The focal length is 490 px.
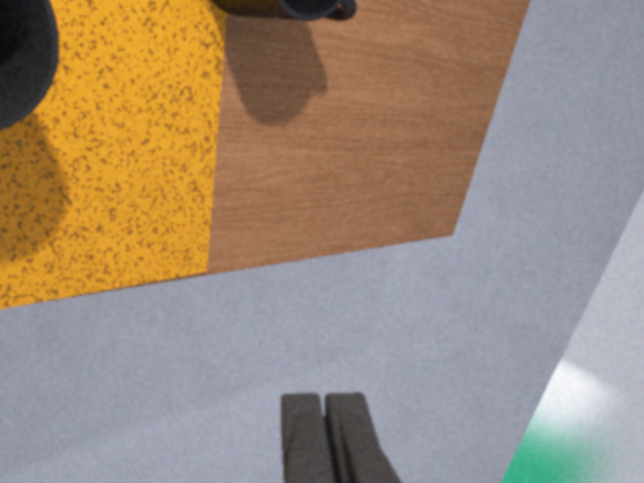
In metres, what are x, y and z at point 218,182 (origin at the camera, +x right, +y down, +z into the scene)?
(-0.092, -0.051, 0.433)

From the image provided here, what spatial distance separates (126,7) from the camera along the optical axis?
0.330 m

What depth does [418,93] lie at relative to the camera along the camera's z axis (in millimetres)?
571

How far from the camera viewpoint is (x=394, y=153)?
22.89 inches

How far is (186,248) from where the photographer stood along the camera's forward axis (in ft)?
1.410

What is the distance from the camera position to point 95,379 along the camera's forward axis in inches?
55.09

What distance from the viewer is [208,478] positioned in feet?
6.387

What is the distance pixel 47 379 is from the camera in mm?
1291

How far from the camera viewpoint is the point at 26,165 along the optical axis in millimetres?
317

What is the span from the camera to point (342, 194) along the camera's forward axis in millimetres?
548

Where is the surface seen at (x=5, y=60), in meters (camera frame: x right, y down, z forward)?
(-0.171, -0.098, 0.255)
